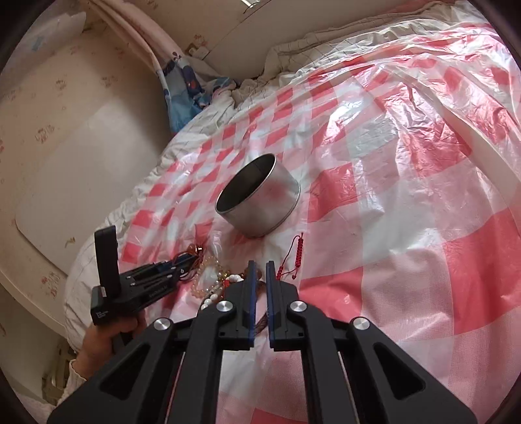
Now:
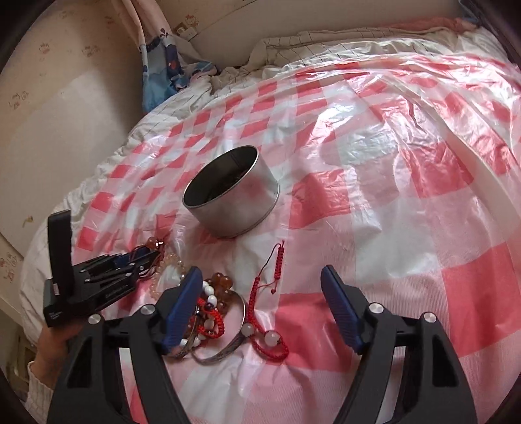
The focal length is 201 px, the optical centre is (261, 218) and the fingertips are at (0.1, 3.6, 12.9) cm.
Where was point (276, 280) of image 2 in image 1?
[296, 267]
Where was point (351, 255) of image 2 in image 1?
[358, 238]
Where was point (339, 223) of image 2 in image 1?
[348, 211]
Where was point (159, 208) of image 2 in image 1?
[197, 219]
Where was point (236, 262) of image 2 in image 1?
[264, 257]
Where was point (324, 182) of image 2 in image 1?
[335, 176]
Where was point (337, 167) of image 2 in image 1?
[346, 162]
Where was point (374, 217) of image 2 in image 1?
[378, 201]
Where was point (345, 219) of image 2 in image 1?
[353, 207]
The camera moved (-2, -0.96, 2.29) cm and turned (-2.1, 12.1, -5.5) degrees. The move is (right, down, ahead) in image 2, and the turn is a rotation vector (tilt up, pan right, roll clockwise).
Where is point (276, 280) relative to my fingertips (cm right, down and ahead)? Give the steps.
In image 1: (296, 267)
Lens distortion: small
With the camera's turn undone = (296, 267) rotated by (2.1, -12.1, 5.5) degrees = (249, 260)
Disparity in x = 249 − 276 = -27 px
Pixels from centre = 249 − 261 = -12 px
Depth = (focal length × move right − pixels from centre × move ahead) / disparity = (201 × (-2) − (-12) × 2.29) / (-27) = (-402 − (-27.48)) / (-27) = -374.52 / (-27) = 13.9 cm
Right of the camera = (x − centre x) × depth / focal length = (276 − 261) × 13.9 / 201 = 1.0 cm
Down from the camera = (y − centre y) × depth / focal length = (280 − 218) × 13.9 / 201 = 4.3 cm
From the fingertips = (right, down, depth) − fingertips = (1.0, 4.3, 13.9) − (0.1, 3.6, 12.9) = (0.9, 0.7, 1.0) cm
Between the fingers? maybe
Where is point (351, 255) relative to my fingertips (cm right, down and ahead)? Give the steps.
In image 1: (358, 238)
Lens distortion: small
With the camera's turn undone = (358, 238) rotated by (2.1, -12.1, 5.5) degrees = (308, 236)
Disparity in x = 308 − 351 = -43 px
Pixels from centre = 308 − 261 = 47 px
Depth = (focal length × move right − pixels from centre × move ahead) / disparity = (201 × (-2) − 47 × 2.29) / (-43) = (-402 − 107.63) / (-43) = -509.63 / (-43) = 11.9 cm
Right of the camera ≈ 5.8 cm
Down from the camera ≈ 2.4 cm
From the fingertips = (right, down, depth) − fingertips = (5.8, 2.4, 11.9) − (0.1, 3.6, 12.9) = (5.7, -1.2, -1.0) cm
Between the fingers? no
